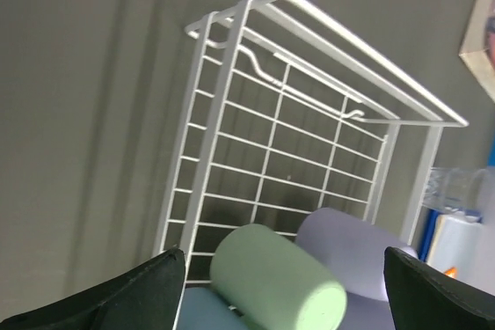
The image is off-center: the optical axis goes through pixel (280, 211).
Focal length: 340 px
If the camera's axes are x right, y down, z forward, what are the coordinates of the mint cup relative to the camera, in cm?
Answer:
(-0.3, 5.2, 25.4)
